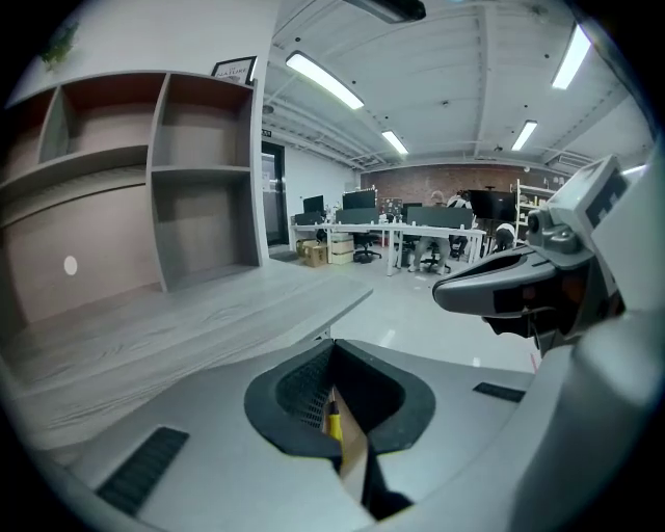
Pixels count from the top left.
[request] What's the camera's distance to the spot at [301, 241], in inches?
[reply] 140.7in
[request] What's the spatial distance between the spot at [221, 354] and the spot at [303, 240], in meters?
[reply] 3.679m
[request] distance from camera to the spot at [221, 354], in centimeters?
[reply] 12.1cm
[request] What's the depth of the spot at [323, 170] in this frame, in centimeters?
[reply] 400.8cm
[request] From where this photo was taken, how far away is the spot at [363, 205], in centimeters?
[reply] 235.5cm
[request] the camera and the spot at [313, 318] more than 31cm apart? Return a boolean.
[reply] false
